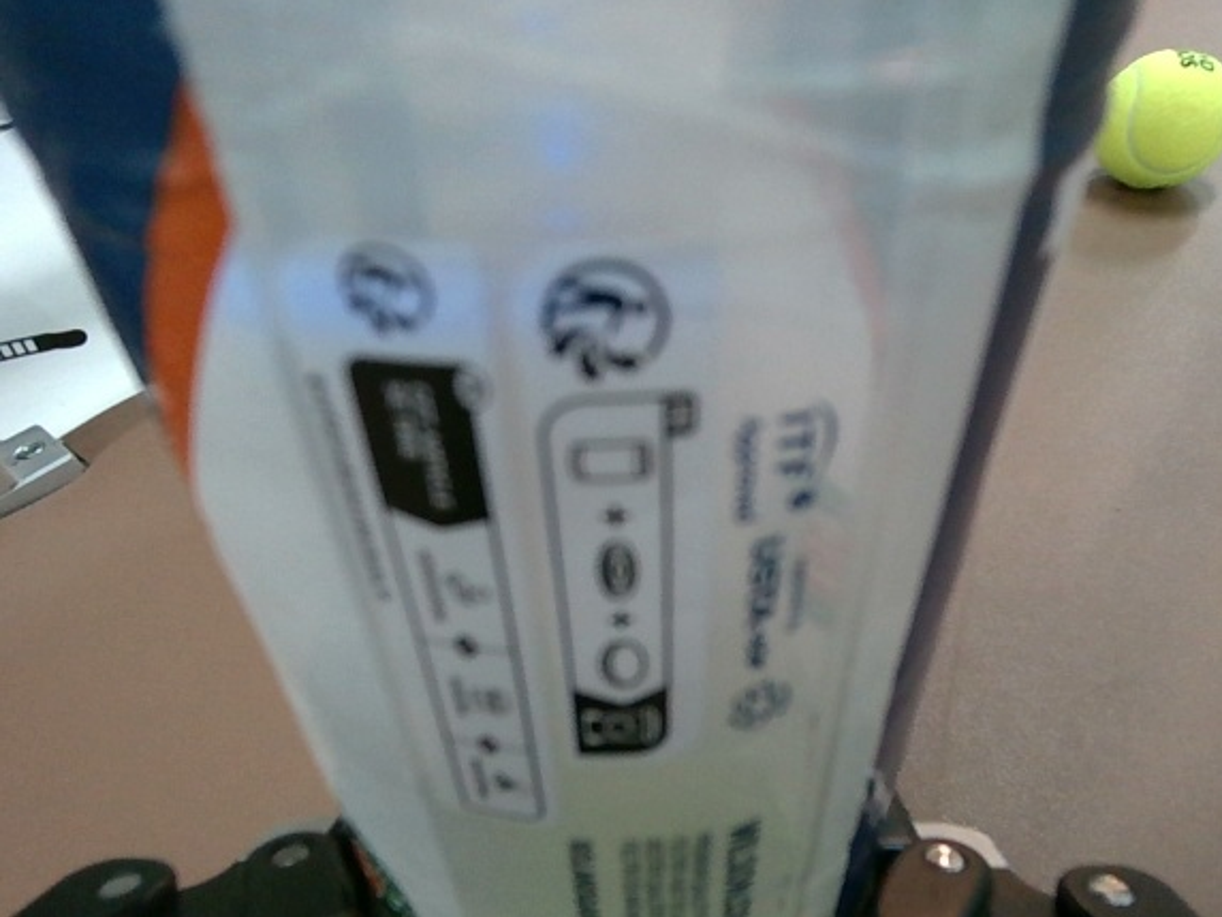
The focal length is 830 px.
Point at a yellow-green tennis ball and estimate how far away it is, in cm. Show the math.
Location: (1169, 120)
Endpoints: (1167, 50), (1167, 184)
Size in the image = 184 - 50 = 134 px
Real size ~ 6.3 cm
Distance from the camera = focal length * real size / size in the image = 830 * 6.3 / 134 = 39.0 cm
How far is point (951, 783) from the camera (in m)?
0.218
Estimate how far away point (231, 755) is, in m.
0.242
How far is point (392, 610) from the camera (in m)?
0.067
